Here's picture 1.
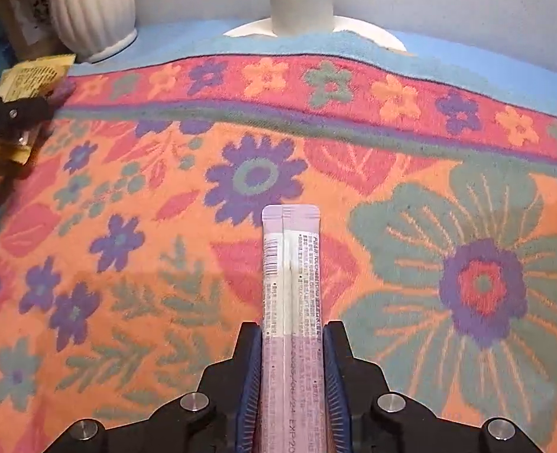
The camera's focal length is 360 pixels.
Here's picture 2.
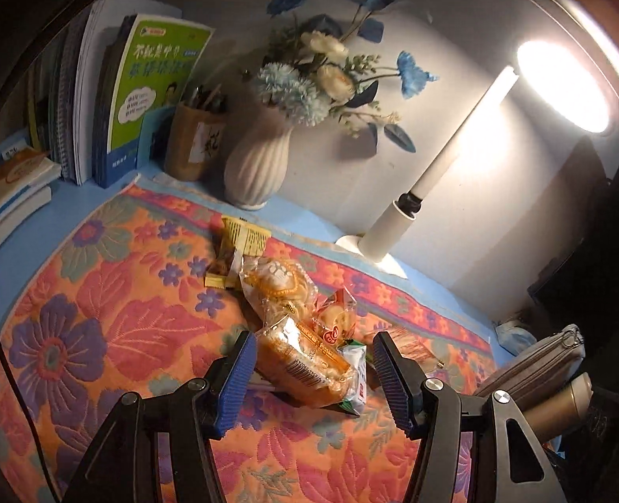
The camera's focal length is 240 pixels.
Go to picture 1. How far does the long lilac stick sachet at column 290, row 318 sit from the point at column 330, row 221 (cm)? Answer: roughly 5 cm
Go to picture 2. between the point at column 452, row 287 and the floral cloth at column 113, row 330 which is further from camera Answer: the point at column 452, row 287
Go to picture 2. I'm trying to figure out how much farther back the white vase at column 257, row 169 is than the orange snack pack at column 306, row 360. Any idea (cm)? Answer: roughly 17 cm
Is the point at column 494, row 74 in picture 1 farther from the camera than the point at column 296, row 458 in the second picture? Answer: yep
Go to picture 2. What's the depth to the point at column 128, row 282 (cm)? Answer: roughly 18 cm
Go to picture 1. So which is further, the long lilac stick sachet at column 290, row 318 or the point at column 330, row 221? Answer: the point at column 330, row 221
